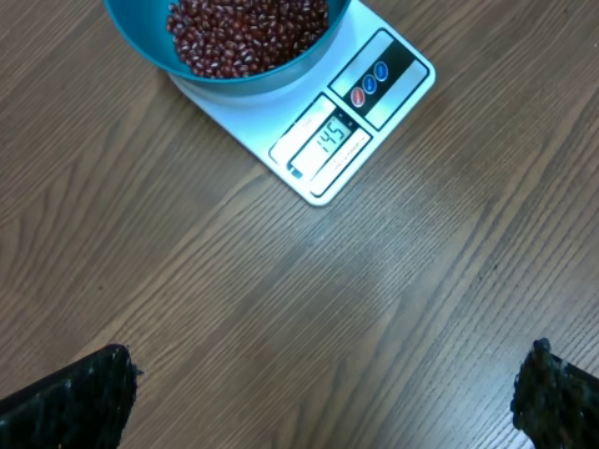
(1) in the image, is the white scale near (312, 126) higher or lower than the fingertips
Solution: Higher
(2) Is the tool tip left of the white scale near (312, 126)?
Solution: Nope
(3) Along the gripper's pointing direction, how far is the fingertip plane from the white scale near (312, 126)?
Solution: 0.254 meters
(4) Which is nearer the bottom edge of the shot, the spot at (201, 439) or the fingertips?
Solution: The spot at (201, 439)
